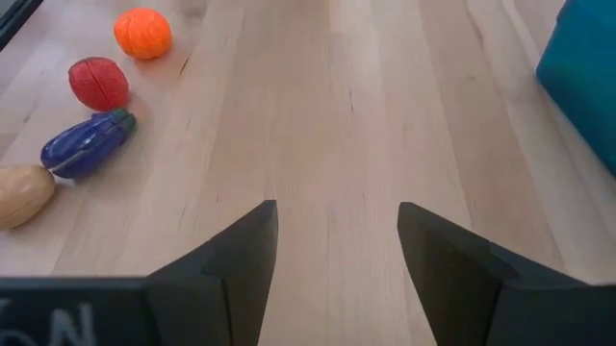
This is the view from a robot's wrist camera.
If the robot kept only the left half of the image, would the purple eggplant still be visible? yes
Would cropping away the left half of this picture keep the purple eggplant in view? no
